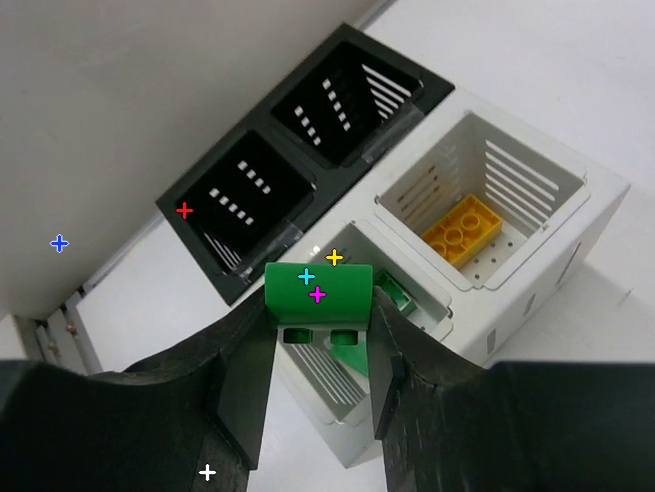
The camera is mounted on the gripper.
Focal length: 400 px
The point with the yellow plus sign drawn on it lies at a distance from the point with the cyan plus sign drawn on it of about 116mm.
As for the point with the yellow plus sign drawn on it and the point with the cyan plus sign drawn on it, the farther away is the point with the yellow plus sign drawn on it.
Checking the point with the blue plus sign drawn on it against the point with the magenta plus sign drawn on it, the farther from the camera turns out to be the point with the blue plus sign drawn on it.
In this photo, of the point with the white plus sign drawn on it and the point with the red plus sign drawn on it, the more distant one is the point with the red plus sign drawn on it.
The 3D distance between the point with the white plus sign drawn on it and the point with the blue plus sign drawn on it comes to 471mm.
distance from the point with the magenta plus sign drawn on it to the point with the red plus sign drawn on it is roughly 191mm
